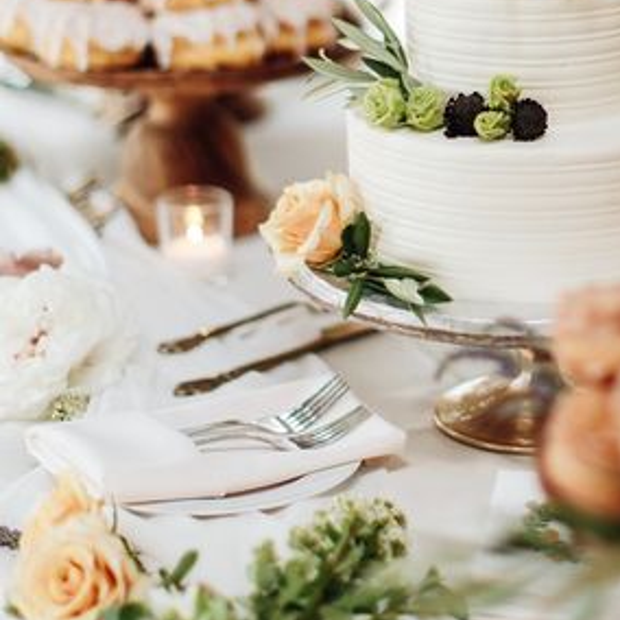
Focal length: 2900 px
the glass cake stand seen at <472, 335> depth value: 1.61 m
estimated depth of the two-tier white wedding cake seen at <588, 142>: 1.66 m
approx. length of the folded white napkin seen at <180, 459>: 0.20 m
